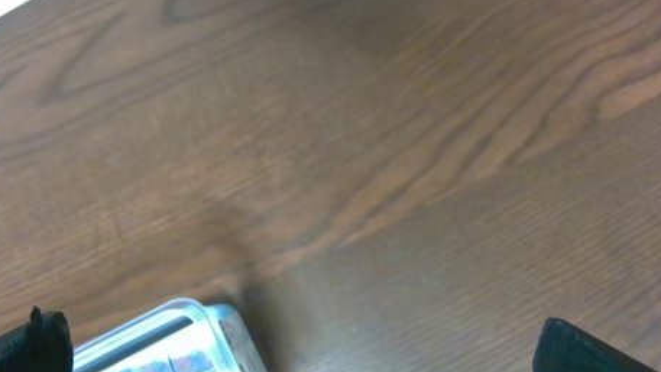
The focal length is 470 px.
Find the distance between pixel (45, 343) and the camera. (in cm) 8.5 cm.
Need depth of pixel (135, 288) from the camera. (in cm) 39.1 cm.
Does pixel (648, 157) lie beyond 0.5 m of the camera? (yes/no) No.
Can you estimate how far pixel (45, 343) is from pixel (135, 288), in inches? 13.1 in.
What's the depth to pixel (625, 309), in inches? 13.8 in.
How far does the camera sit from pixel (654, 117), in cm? 36.9 cm.
